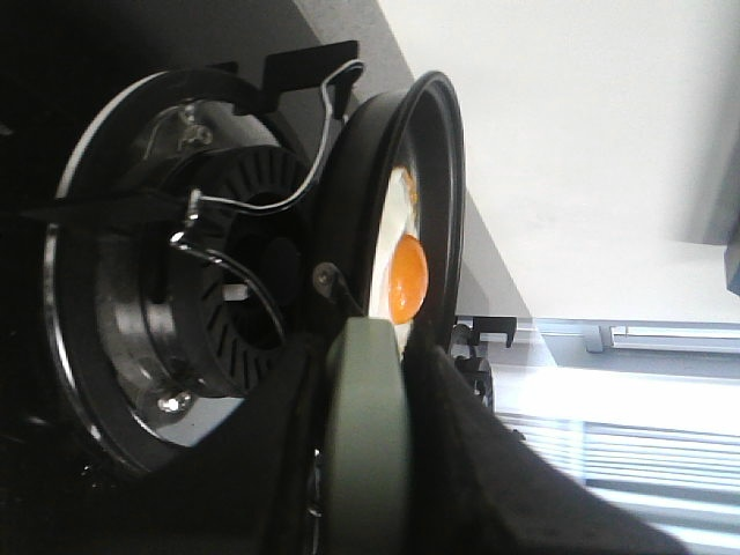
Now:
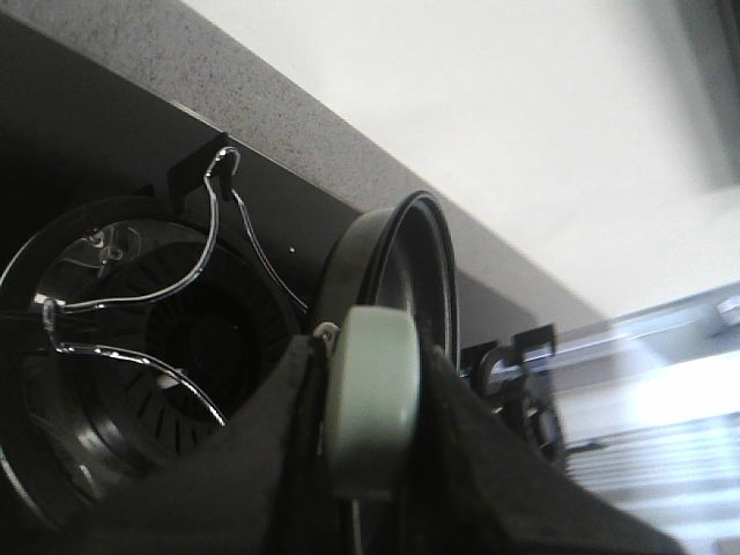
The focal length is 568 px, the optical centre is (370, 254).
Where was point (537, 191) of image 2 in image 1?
[539, 188]
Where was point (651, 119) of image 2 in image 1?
[676, 161]
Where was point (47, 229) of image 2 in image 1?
[148, 85]
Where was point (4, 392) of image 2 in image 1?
[73, 263]
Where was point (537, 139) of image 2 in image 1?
[569, 141]
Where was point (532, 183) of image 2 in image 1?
[540, 179]
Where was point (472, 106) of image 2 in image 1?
[531, 89]
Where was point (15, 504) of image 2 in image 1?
[52, 390]
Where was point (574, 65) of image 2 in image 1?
[644, 86]
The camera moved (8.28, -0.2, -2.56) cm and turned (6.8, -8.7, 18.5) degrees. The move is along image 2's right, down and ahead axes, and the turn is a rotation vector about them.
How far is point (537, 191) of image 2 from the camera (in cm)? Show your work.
In image 1: (539, 188)
Lens distortion: small
With the camera's turn undone = (539, 188) rotated by (-6.8, 8.7, -18.5) degrees = (613, 186)
Parallax in x = 613 − 537 = 76 px
Pixels from centre = 613 − 370 = 243 px
Depth = (focal length × move right − pixels from centre × move ahead) / parallax = (568 × 8.28 − 243 × (-2.56)) / 76 = (4703.04 − (-622.08)) / 76 = 5325.12 / 76 = 70.1 cm
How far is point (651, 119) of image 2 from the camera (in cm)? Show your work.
In image 1: (676, 161)
Lens distortion: small
With the camera's turn undone = (676, 161) rotated by (-6.8, 8.7, -18.5) degrees = (748, 110)
Parallax in x = 748 − 651 = 97 px
Pixels from centre = 748 − 370 = 378 px
Depth = (focal length × move right − pixels from centre × move ahead) / parallax = (568 × 8.28 − 378 × (-2.56)) / 97 = (4703.04 − (-967.68)) / 97 = 5670.72 / 97 = 58.5 cm
